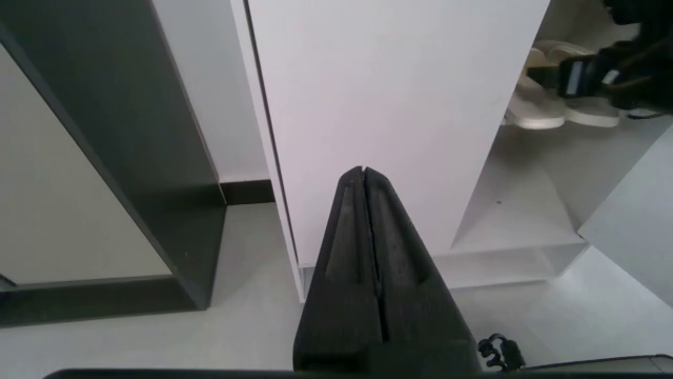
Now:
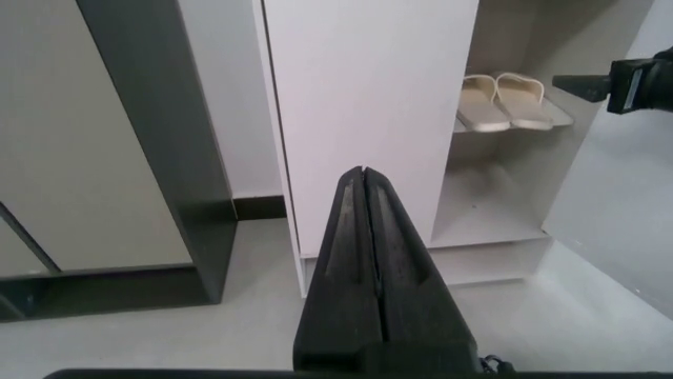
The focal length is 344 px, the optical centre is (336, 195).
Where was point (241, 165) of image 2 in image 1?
[228, 146]
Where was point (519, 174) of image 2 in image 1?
[555, 164]
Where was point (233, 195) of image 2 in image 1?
[220, 179]
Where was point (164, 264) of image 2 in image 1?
[140, 276]
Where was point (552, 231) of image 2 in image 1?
[590, 237]
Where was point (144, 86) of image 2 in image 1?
[83, 73]
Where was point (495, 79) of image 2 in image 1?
[545, 52]
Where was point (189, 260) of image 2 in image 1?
[165, 269]
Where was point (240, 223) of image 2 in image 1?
[229, 209]
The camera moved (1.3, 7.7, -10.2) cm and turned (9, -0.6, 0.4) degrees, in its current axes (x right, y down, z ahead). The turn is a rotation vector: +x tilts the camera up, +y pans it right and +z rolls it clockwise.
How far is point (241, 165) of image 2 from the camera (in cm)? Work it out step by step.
Same point in image 1: (228, 146)
Lens distortion: small
With the camera's turn undone = (228, 146) rotated by (-9, 0.6, -0.4) degrees = (233, 201)
Disparity in y = 201 - 165 = 36 px
Pixels from centre = 201 - 195 = 6 px
Depth = (focal length * move down - pixels from centre * move ahead) / disparity = (344 * 7.7 - 6 * (-10.2)) / 36 = (2648.8 - (-61.2)) / 36 = 2710 / 36 = 75.3 cm
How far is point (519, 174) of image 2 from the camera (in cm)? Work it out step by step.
Same point in image 1: (555, 164)
Lens distortion: small
With the camera's turn undone = (555, 164) rotated by (-9, 0.6, -0.4) degrees = (560, 217)
Disparity in y = 217 - 174 = 43 px
Pixels from centre = 217 - 195 = 22 px
Depth = (focal length * move down - pixels from centre * move ahead) / disparity = (344 * 7.7 - 22 * (-10.2)) / 43 = (2648.8 - (-224.4)) / 43 = 2873.2 / 43 = 66.8 cm
